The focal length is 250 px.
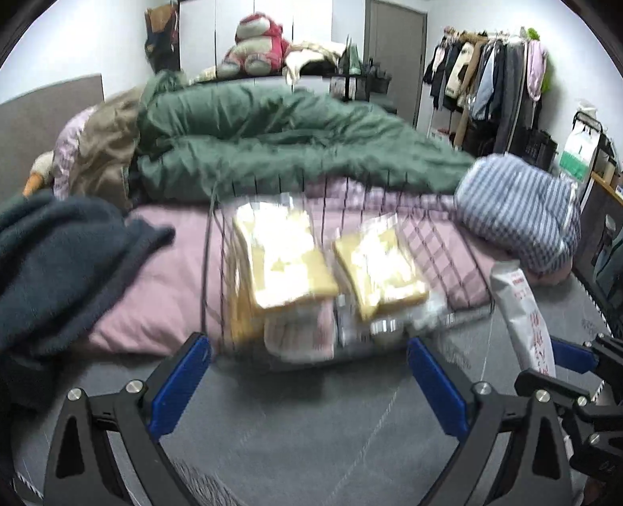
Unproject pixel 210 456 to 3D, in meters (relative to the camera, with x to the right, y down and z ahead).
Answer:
(-0.106, 0.211, 0.174)

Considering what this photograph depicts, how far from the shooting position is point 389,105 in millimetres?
1477

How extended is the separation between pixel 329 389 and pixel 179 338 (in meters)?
0.19

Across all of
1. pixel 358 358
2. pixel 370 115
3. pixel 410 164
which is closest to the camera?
pixel 358 358

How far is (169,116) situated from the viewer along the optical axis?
0.53 m

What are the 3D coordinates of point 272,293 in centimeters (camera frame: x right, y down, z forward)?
(-3.3, 3.4, 20.5)

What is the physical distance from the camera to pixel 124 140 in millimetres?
457

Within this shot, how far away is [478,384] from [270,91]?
2.793 ft

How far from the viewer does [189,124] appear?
22.41 inches

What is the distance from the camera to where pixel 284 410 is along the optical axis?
22.7cm

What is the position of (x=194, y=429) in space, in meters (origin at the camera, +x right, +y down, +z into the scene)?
(-0.129, 0.193, 0.195)

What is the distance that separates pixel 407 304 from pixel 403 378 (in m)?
0.10

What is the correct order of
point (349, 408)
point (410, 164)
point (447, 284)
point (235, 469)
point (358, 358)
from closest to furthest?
point (235, 469)
point (349, 408)
point (358, 358)
point (447, 284)
point (410, 164)

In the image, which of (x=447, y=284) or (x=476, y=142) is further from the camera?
(x=476, y=142)

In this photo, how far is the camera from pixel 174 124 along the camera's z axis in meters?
0.54

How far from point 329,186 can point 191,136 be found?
0.42m

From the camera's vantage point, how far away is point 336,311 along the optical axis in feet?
0.88

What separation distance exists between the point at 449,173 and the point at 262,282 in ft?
1.62

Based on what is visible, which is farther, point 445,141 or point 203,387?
point 445,141

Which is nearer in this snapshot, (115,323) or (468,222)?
(115,323)

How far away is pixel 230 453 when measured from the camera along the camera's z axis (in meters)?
0.18

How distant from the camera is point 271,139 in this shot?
2.192ft

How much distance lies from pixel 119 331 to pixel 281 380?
0.739 feet
